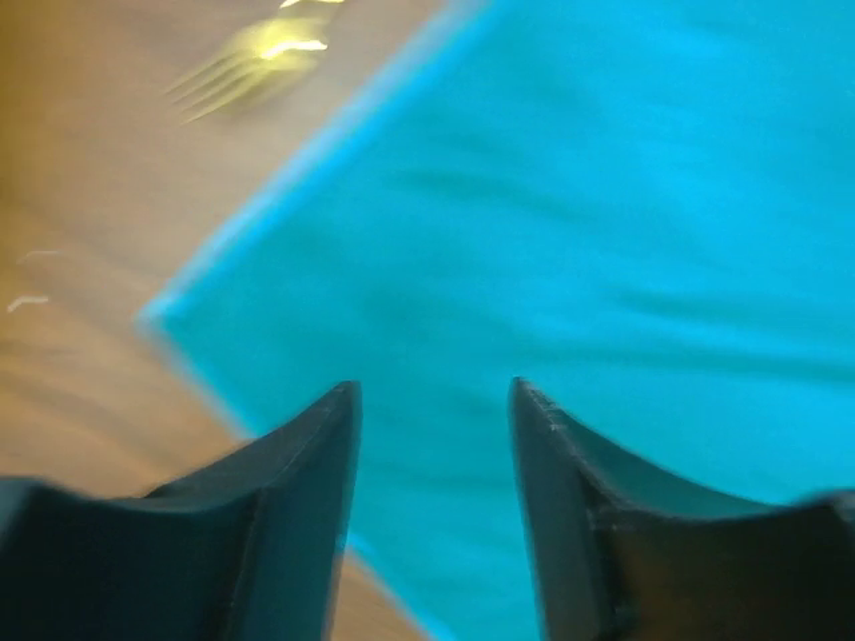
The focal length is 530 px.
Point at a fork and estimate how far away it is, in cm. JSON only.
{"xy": [277, 50], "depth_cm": 24.6}
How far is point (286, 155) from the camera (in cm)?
25.2
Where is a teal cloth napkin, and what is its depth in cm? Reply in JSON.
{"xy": [589, 199], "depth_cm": 24.2}
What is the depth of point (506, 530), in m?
0.27
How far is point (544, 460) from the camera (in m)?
0.10
